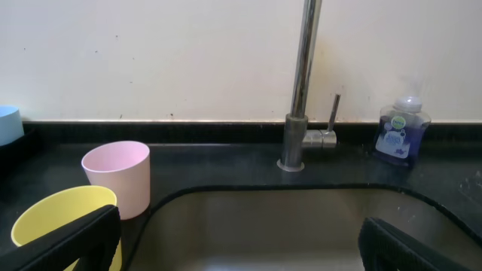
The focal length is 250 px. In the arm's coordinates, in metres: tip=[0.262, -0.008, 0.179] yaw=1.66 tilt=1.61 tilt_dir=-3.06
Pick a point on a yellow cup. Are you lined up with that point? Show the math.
Yellow cup: pixel (71, 203)
Where the gripper would land if lowered straight down: below the image
Error right in the image: about -0.174 m
Error up in the image: about 0.114 m
Image right, in the arm's axes = (cos(yaw), sin(yaw)) = (cos(1.66), sin(1.66)) = (-0.089, 0.996)
Image up, in the arm's axes = (-sin(yaw), cos(yaw)) = (-0.996, -0.089)
Move = error right * image right + error up * image up = -0.174 * (-0.089, 0.996) + 0.114 * (-0.996, -0.089) = (-0.098, -0.183) m
Target = tip + move = (0.262, -0.008) + (-0.098, -0.183) = (0.164, -0.191) m
Length of the move = sqrt((-0.098)^2 + (-0.183)^2) = 0.208 m
Lined up (within 0.02 m)? 0.208 >= 0.02, so no
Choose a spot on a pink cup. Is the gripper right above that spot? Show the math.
Pink cup: pixel (104, 161)
Where the gripper would land if lowered straight down: below the image
Error right in the image: about -0.180 m
Error up in the image: about 0.194 m
Image right, in the arm's axes = (cos(yaw), sin(yaw)) = (cos(1.66), sin(1.66)) = (-0.089, 0.996)
Image up, in the arm's axes = (-sin(yaw), cos(yaw)) = (-0.996, -0.089)
Move = error right * image right + error up * image up = -0.180 * (-0.089, 0.996) + 0.194 * (-0.996, -0.089) = (-0.177, -0.197) m
Target = tip + move = (0.262, -0.008) + (-0.177, -0.197) = (0.085, -0.205) m
Length of the move = sqrt((-0.177)^2 + (-0.197)^2) = 0.265 m
Lined up (within 0.02 m)? 0.265 >= 0.02, so no
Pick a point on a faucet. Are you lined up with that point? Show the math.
Faucet: pixel (300, 138)
Where the gripper would land if lowered straight down: below the image
Error right in the image: about 0.092 m
Error up in the image: about 0.289 m
Image right, in the arm's axes = (cos(yaw), sin(yaw)) = (cos(1.66), sin(1.66)) = (-0.089, 0.996)
Image up, in the arm's axes = (-sin(yaw), cos(yaw)) = (-0.996, -0.089)
Move = error right * image right + error up * image up = 0.092 * (-0.089, 0.996) + 0.289 * (-0.996, -0.089) = (-0.296, 0.066) m
Target = tip + move = (0.262, -0.008) + (-0.296, 0.066) = (-0.034, 0.058) m
Length of the move = sqrt((-0.296)^2 + 0.066^2) = 0.303 m
Lined up (within 0.02 m)? 0.303 >= 0.02, so no
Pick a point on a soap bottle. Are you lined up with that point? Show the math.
Soap bottle: pixel (404, 124)
Where the gripper would land if lowered straight down: below the image
Error right in the image: about 0.280 m
Error up in the image: about 0.323 m
Image right, in the arm's axes = (cos(yaw), sin(yaw)) = (cos(1.66), sin(1.66)) = (-0.089, 0.996)
Image up, in the arm's axes = (-sin(yaw), cos(yaw)) = (-0.996, -0.089)
Move = error right * image right + error up * image up = 0.280 * (-0.089, 0.996) + 0.323 * (-0.996, -0.089) = (-0.347, 0.250) m
Target = tip + move = (0.262, -0.008) + (-0.347, 0.250) = (-0.085, 0.242) m
Length of the move = sqrt((-0.347)^2 + 0.250^2) = 0.428 m
Lined up (within 0.02 m)? 0.428 >= 0.02, so no
